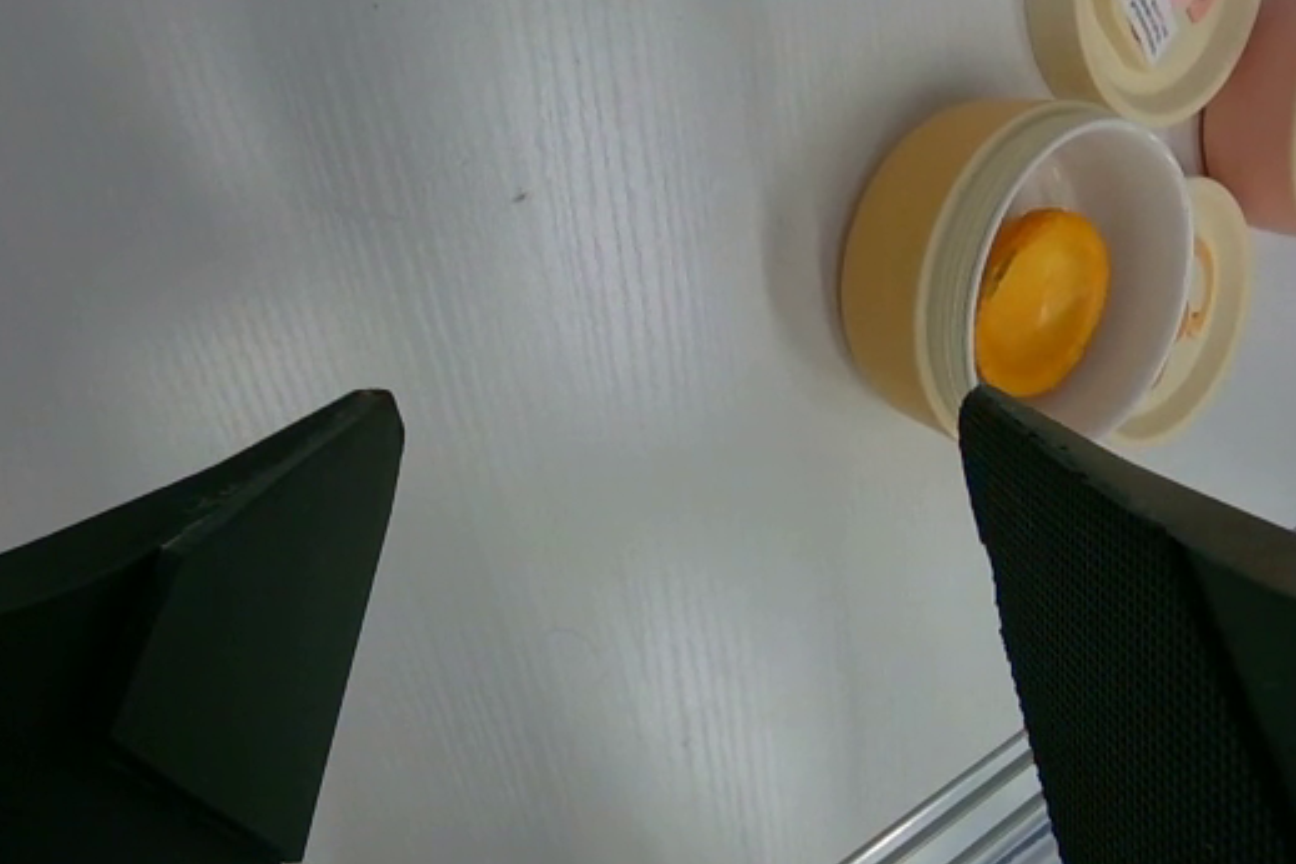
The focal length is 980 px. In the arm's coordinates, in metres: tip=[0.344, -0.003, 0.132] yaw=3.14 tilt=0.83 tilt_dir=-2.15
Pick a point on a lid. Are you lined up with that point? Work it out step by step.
Lid: pixel (1219, 268)
Spot straight below the gripper: (441, 287)
Error right in the image: about 0.332 m
Error up in the image: about -0.026 m
Image right, in the arm's axes = (cos(yaw), sin(yaw)) = (cos(3.14), sin(3.14)) = (-1.000, 0.002)
Image up, in the arm's axes = (-sin(yaw), cos(yaw)) = (-0.002, -1.000)
Move = error right * image right + error up * image up = 0.332 * (-1.000, 0.002) + (-0.026) * (-0.002, -1.000) = (-0.332, 0.027) m
Target = tip + move = (0.344, -0.003) + (-0.332, 0.027) = (0.012, 0.024) m
Distance to move = sqrt((-0.332)^2 + 0.027^2) = 0.333 m
Lined up (within 0.02 m)? 0.333 >= 0.02, so no
